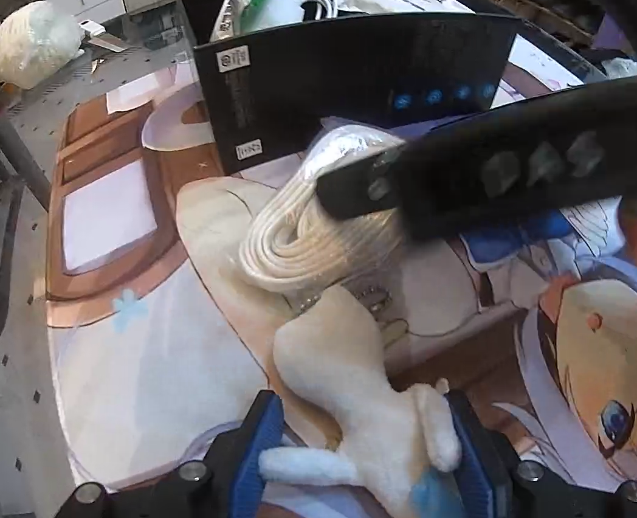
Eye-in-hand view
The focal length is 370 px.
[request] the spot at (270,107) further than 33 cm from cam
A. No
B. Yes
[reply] A
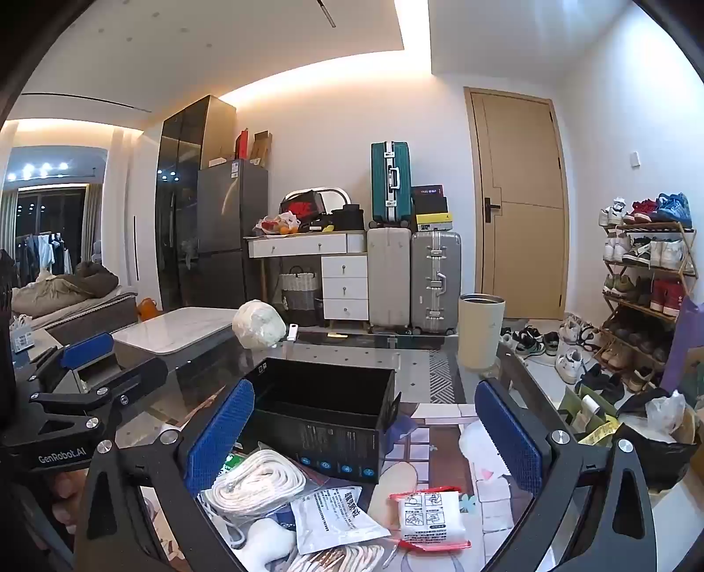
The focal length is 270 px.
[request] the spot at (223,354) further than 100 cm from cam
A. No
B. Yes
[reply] A
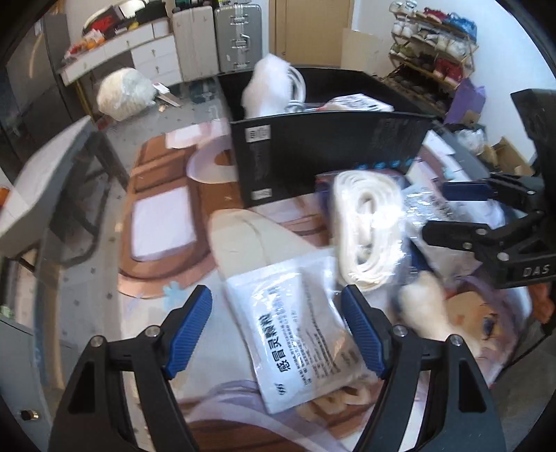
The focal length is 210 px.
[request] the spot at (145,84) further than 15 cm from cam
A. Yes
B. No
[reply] A
